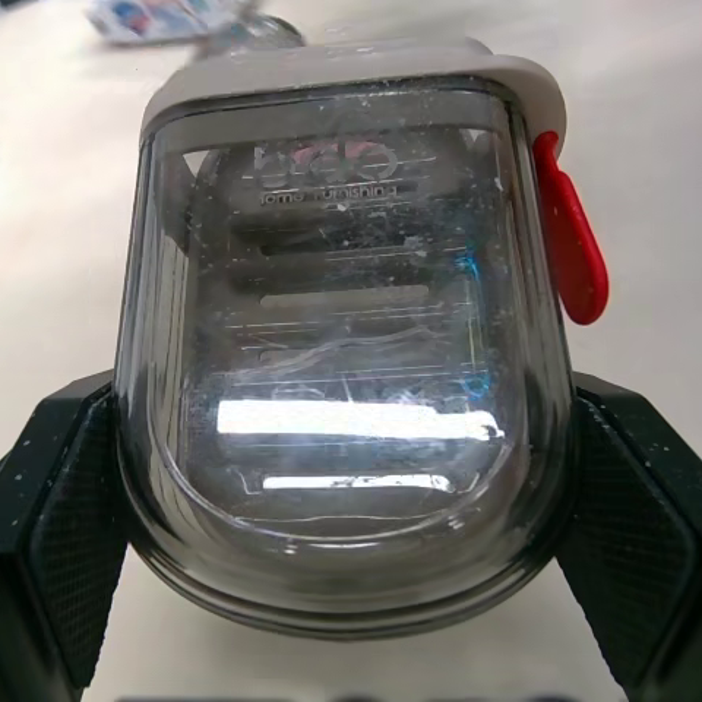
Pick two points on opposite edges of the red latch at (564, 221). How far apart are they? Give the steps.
Physical size: about 3.2 cm
Edges: (539, 133), (593, 321)
Size in pixels = sqrt((593 - 539)^2 + (321 - 133)^2) = 196 px
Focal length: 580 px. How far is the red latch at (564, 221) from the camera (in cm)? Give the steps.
Distance = focal length * physical size / size in pixels = 580 * 3.2 / 196 = 9.5 cm
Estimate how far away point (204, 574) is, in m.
0.073
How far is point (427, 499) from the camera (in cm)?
7.0
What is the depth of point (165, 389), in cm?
8.0
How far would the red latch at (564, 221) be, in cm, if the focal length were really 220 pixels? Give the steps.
Distance = focal length * physical size / size in pixels = 220 * 3.2 / 196 = 3.6 cm
